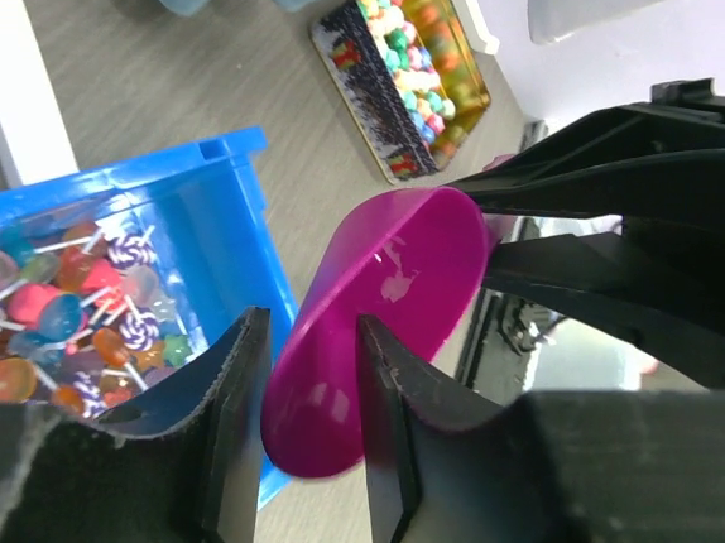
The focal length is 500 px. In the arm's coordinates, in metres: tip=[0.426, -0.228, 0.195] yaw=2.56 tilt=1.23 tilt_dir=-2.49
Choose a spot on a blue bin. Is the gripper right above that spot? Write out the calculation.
Blue bin: at (196, 190)
Going straight down, the gripper lands at: (113, 339)
Offset right in the picture: about 0.041 m
Offset up in the picture: about 0.092 m
Picture right, in the arm's axes = (cos(yaw), sin(yaw)) = (cos(2.56), sin(2.56)) = (-0.836, 0.549)
Picture up, in the arm's axes = (-sin(yaw), cos(yaw)) = (-0.549, -0.836)
Move = offset right * picture right + offset up * picture up = 0.041 * (-0.836, 0.549) + 0.092 * (-0.549, -0.836) = (-0.085, -0.054) m
Goal = tip + move = (0.426, -0.228) + (-0.085, -0.054) = (0.341, -0.282) m
Length of the move = sqrt((-0.085)^2 + (-0.054)^2) = 0.101 m
Lined up (within 0.02 m)? 0.101 >= 0.02, so no
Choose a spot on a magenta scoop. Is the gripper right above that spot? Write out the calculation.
Magenta scoop: at (406, 256)
Going straight down, the gripper lands at: (113, 339)
Offset right in the picture: about 0.050 m
Offset up in the picture: about 0.027 m
Picture right, in the arm's axes = (cos(yaw), sin(yaw)) = (cos(2.56), sin(2.56)) = (-0.836, 0.549)
Picture up, in the arm's axes = (-sin(yaw), cos(yaw)) = (-0.549, -0.836)
Move = offset right * picture right + offset up * picture up = 0.050 * (-0.836, 0.549) + 0.027 * (-0.549, -0.836) = (-0.057, 0.005) m
Goal = tip + move = (0.426, -0.228) + (-0.057, 0.005) = (0.369, -0.223) m
Length of the move = sqrt((-0.057)^2 + 0.005^2) = 0.057 m
Lined up (within 0.02 m)? 0.057 >= 0.02, so no
